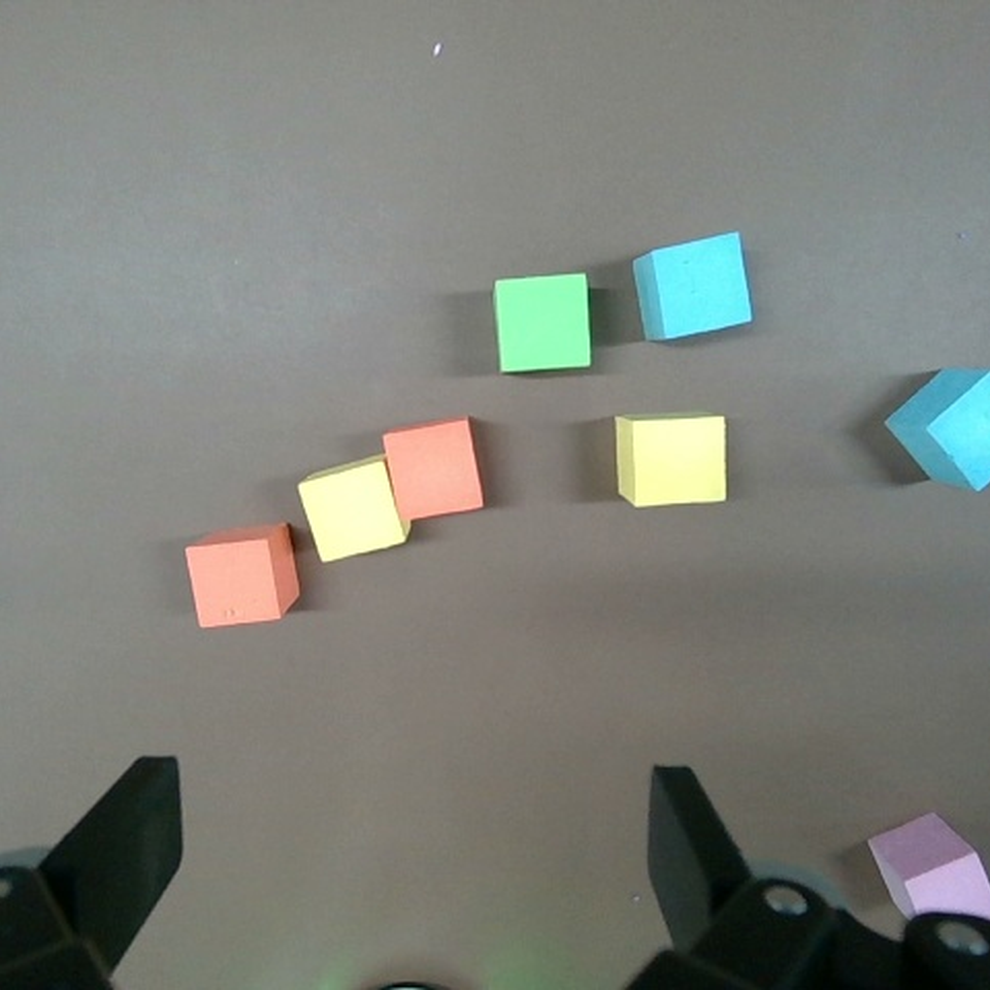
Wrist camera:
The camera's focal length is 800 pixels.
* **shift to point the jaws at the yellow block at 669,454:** 5.9 inches right; 2.4 inches up.
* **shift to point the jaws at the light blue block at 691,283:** 6.3 inches right; 6.9 inches up.
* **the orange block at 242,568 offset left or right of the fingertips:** 5.8 inches left.
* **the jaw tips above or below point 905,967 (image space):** Above.
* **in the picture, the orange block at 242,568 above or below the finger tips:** Above.
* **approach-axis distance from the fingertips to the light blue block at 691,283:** 15.0 inches.
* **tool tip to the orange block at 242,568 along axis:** 15.7 inches.
